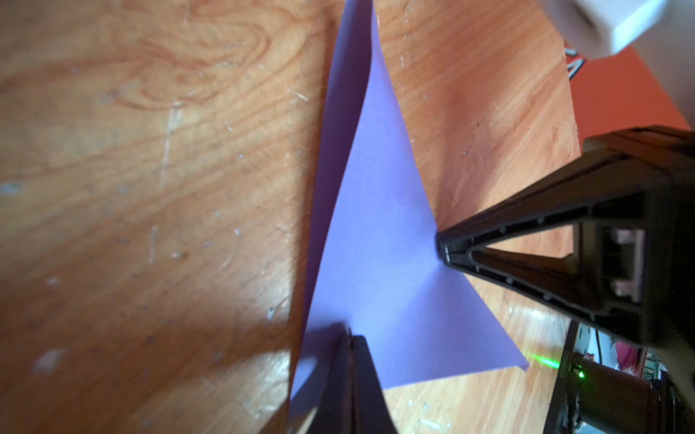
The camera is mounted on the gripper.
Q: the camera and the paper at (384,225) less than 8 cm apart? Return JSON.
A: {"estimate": false}
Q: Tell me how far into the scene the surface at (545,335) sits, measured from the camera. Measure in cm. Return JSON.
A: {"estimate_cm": 24.6}
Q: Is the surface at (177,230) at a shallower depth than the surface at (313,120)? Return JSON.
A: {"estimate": true}
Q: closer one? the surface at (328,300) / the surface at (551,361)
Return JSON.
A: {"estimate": "surface at (328,300)"}
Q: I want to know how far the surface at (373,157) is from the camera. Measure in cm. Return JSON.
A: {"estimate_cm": 10.5}
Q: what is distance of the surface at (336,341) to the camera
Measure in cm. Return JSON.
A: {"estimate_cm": 9.1}
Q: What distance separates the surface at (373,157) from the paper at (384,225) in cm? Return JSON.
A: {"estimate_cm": 2.8}
